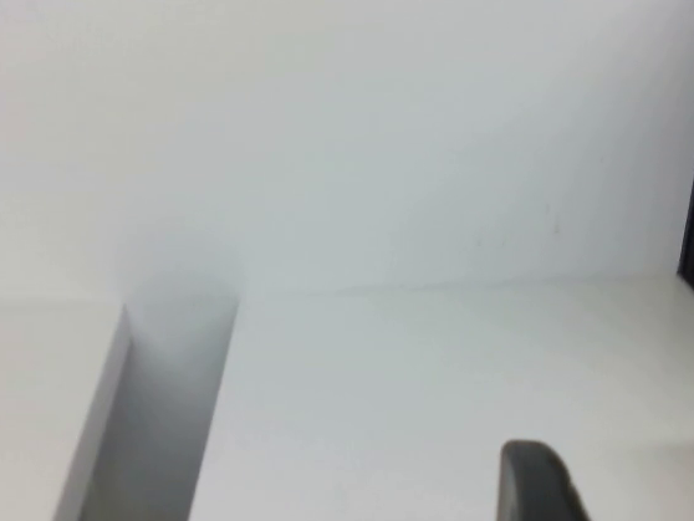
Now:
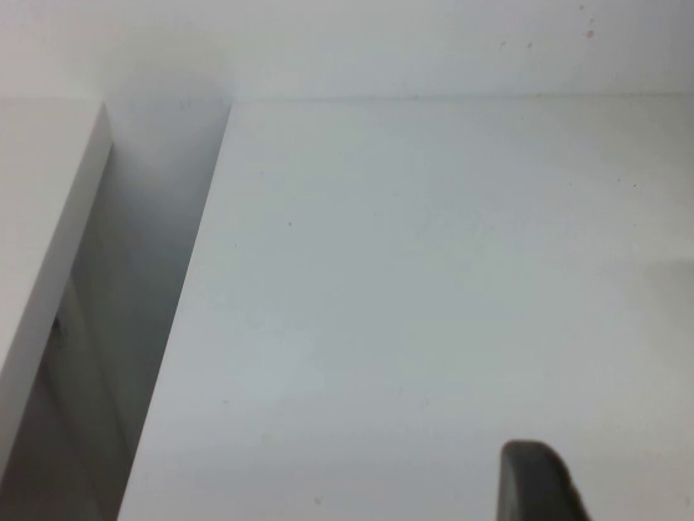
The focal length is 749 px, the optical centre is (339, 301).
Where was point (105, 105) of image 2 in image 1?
[125, 307]
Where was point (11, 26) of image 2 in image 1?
[43, 246]
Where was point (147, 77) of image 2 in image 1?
[164, 282]
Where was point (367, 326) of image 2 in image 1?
out of view
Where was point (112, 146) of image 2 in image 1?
[131, 342]
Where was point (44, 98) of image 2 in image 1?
[70, 304]
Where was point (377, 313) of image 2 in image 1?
[378, 512]
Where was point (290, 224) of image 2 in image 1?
[295, 421]
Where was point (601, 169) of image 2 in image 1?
[577, 355]
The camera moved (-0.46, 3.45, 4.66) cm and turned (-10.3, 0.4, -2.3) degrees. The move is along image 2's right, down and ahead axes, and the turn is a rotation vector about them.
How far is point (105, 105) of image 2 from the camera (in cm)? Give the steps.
Match in image 1: (125, 307)
Lens distortion: small
With the camera's turn undone = (125, 307) rotated by (10.3, -0.4, 2.3) degrees = (119, 162)
Parallax in y = 162 - 105 = 57 px
Pixels from centre = 162 - 301 = -139 px
Depth = (focal length * move down - pixels from centre * move ahead) / parallax = (749 * 3.45 - (-139) * 4.66) / 57 = (2584.05 - (-647.74)) / 57 = 3231.79 / 57 = 56.7 cm
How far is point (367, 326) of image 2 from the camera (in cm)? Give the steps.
Match in image 1: out of view, so can't triangulate
Estimated depth ≈ 37.4 cm
